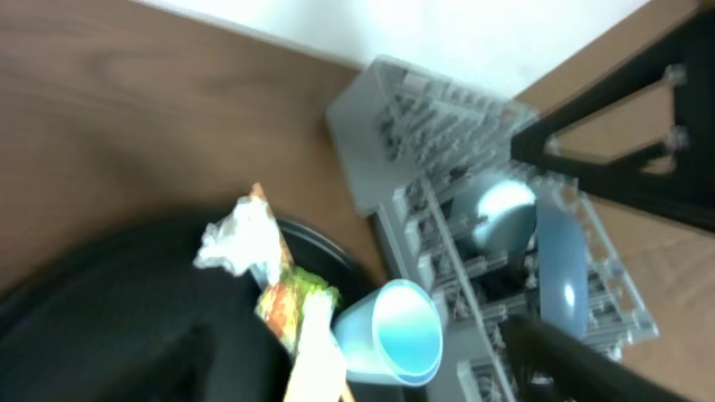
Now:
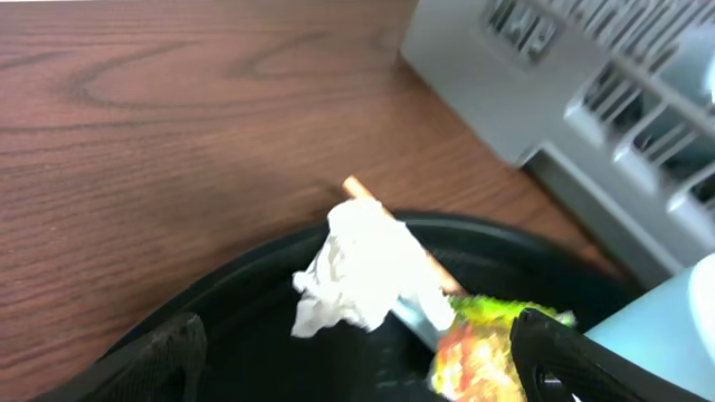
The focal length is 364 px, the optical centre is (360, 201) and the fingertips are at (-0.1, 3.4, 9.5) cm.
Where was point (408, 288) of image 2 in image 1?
[263, 258]
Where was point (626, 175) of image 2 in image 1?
[408, 241]
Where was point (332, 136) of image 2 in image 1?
[256, 154]
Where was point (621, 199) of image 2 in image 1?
[403, 254]
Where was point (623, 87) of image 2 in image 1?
[422, 192]
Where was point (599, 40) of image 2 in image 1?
[418, 164]
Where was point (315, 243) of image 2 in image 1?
[221, 214]
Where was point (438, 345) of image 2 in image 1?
[265, 289]
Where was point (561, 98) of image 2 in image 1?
[393, 186]
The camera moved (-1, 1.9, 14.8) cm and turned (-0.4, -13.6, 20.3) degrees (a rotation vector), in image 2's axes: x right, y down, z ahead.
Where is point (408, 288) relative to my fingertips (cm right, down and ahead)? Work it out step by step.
In image 1: (263, 258)
Lens distortion: small
Without the rotation = (263, 258) rotated by (0.4, 13.6, -20.3) degrees = (374, 268)
Parallax in x = 374 - 408 = -34 px
Pixels from centre = 374 - 360 = 14 px
Depth = (focal length * move right - pixels from centre * move ahead) / parallax = (364 * (-1) - 14 * 14.8) / (-34) = (-364 - 207.2) / (-34) = -571.2 / (-34) = 16.8 cm
Right of the camera = (x - centre x) * depth / focal length = (408 - 360) * 16.8 / 364 = 2.2 cm
Down from the camera = (y - centre y) * depth / focal length = (288 - 201) * 16.8 / 364 = 4.0 cm
Offset = (right, down, depth) - fingertips = (2.2, 4.0, 16.8) - (-0.1, 3.4, 9.5) = (2.3, 0.6, 7.3) cm
Between the fingers? no
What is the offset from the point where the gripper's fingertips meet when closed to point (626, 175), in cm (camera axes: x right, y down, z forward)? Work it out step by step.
In image 1: (408, 241)
Lens distortion: small
Without the rotation = (408, 241) rotated by (0.4, 13.6, -20.3) degrees = (510, 205)
Parallax in x = 510 - 626 = -116 px
Pixels from centre = 510 - 360 = 150 px
Depth = (focal length * move right - pixels from centre * move ahead) / parallax = (364 * (-1) - 150 * 14.8) / (-116) = (-364 - 2220) / (-116) = -2584 / (-116) = 22.3 cm
Right of the camera ≈ 16.5 cm
Down from the camera ≈ -1.6 cm
Offset = (right, down, depth) - fingertips = (16.5, -1.6, 22.3) - (-0.1, 3.4, 9.5) = (16.6, -5.0, 12.8) cm
Between the fingers? no
